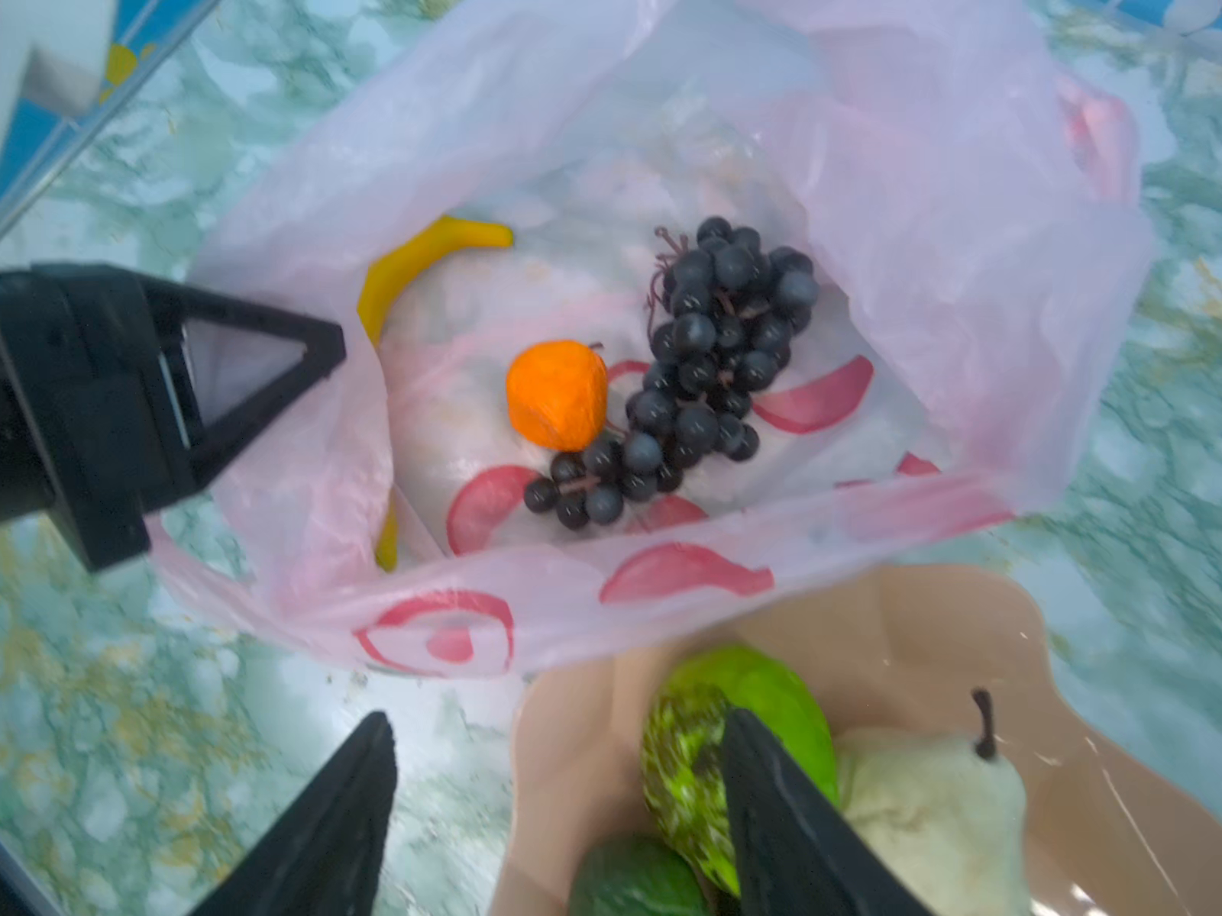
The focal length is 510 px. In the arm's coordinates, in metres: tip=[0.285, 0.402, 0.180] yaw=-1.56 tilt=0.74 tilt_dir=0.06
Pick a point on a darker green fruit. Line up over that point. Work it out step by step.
Darker green fruit: pixel (638, 880)
Going straight down, the gripper lands at: (558, 672)
Offset right in the image: about 0.027 m
Offset up in the image: about -0.064 m
Image right, in the arm's axes = (cos(yaw), sin(yaw)) = (cos(-1.56), sin(-1.56)) = (0.011, -1.000)
Image up, in the arm's axes = (-sin(yaw), cos(yaw)) = (1.000, 0.011)
Move = offset right * image right + offset up * image up = 0.027 * (0.011, -1.000) + (-0.064) * (1.000, 0.011) = (-0.064, -0.028) m
New position = tip + move = (0.285, 0.402) + (-0.064, -0.028) = (0.221, 0.374) m
Length of the move = sqrt((-0.064)^2 + (-0.028)^2) = 0.070 m
Lined up before the move (within 0.02 m)? 0.070 >= 0.02, so no
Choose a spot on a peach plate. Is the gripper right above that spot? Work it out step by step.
Peach plate: pixel (933, 620)
Going straight down, the gripper lands at: (558, 672)
Offset right in the image: about 0.146 m
Offset up in the image: about 0.018 m
Image right, in the arm's axes = (cos(yaw), sin(yaw)) = (cos(-1.56), sin(-1.56)) = (0.011, -1.000)
Image up, in the arm's axes = (-sin(yaw), cos(yaw)) = (1.000, 0.011)
Move = offset right * image right + offset up * image up = 0.146 * (0.011, -1.000) + 0.018 * (1.000, 0.011) = (0.020, -0.146) m
New position = tip + move = (0.285, 0.402) + (0.020, -0.146) = (0.305, 0.256) m
Length of the move = sqrt(0.020^2 + (-0.146)^2) = 0.147 m
Lined up (within 0.02 m)? 0.147 >= 0.02, so no
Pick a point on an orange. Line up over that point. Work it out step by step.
Orange: pixel (557, 393)
Going straight down, the gripper lands at: (558, 672)
Offset right in the image: about -0.001 m
Offset up in the image: about 0.107 m
Image right, in the arm's axes = (cos(yaw), sin(yaw)) = (cos(-1.56), sin(-1.56)) = (0.011, -1.000)
Image up, in the arm's axes = (-sin(yaw), cos(yaw)) = (1.000, 0.011)
Move = offset right * image right + offset up * image up = -0.001 * (0.011, -1.000) + 0.107 * (1.000, 0.011) = (0.107, 0.002) m
New position = tip + move = (0.285, 0.402) + (0.107, 0.002) = (0.392, 0.404) m
Length of the move = sqrt(0.107^2 + 0.002^2) = 0.107 m
Lined up before the move (within 0.02 m)? 0.107 >= 0.02, so no
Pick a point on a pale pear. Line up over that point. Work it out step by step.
Pale pear: pixel (925, 801)
Going straight down, the gripper lands at: (558, 672)
Offset right in the image: about 0.119 m
Offset up in the image: about -0.034 m
Image right, in the arm's axes = (cos(yaw), sin(yaw)) = (cos(-1.56), sin(-1.56)) = (0.011, -1.000)
Image up, in the arm's axes = (-sin(yaw), cos(yaw)) = (1.000, 0.011)
Move = offset right * image right + offset up * image up = 0.119 * (0.011, -1.000) + (-0.034) * (1.000, 0.011) = (-0.033, -0.119) m
New position = tip + move = (0.285, 0.402) + (-0.033, -0.119) = (0.252, 0.283) m
Length of the move = sqrt((-0.033)^2 + (-0.119)^2) = 0.123 m
Lined up before the move (within 0.02 m)? 0.123 >= 0.02, so no
